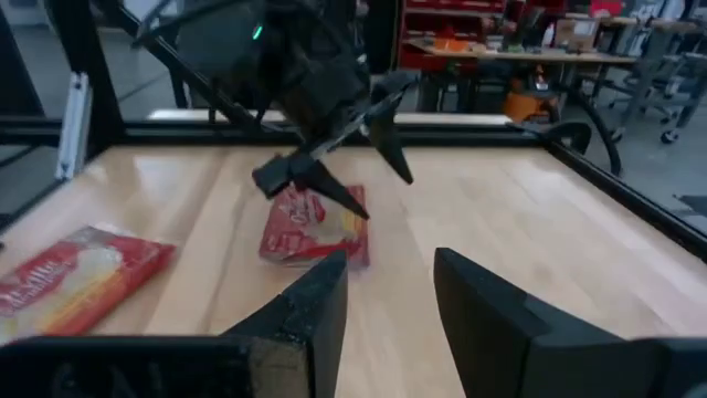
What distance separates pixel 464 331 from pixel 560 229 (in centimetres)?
38.4

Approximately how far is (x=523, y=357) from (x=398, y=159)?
29.6 centimetres

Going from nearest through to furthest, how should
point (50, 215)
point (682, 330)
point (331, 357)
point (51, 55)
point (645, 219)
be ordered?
point (331, 357) → point (682, 330) → point (50, 215) → point (645, 219) → point (51, 55)

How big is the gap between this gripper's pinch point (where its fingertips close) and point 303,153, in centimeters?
22.5

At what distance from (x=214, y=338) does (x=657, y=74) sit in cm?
420.8

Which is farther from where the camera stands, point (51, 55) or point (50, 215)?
point (51, 55)

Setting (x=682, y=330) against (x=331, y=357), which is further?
(x=682, y=330)

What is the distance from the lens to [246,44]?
26.3 cm

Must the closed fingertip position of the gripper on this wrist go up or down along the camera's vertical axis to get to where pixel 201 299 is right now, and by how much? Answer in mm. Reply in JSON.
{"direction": "down", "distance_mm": 61}

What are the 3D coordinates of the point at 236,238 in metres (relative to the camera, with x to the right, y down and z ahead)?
(-0.119, 0.037, 0.361)

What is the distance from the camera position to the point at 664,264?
0.360m

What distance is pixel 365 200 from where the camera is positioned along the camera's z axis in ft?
1.419

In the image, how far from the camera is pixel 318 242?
1.089ft

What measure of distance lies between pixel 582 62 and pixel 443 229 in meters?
3.132

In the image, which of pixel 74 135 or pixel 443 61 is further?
pixel 443 61

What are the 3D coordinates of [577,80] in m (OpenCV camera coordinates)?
(1.950, -1.062, 3.112)

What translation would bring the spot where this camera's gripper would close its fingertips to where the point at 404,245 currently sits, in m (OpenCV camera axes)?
(0.040, 0.027, 0.255)

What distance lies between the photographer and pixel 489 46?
110.05 inches

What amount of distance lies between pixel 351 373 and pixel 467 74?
9.539ft

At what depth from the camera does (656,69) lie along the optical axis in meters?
2.912

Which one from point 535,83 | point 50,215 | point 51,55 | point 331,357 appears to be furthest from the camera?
point 51,55

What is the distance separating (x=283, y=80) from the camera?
0.928 ft

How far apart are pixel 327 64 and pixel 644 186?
9.427 feet

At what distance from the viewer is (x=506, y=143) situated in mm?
608

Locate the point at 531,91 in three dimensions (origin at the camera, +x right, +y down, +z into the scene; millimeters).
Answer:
(1345, -836, 2704)

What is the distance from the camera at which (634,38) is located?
2989 mm

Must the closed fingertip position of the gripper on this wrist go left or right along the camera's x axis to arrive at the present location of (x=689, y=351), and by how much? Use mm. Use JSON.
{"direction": "right", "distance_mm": 22}
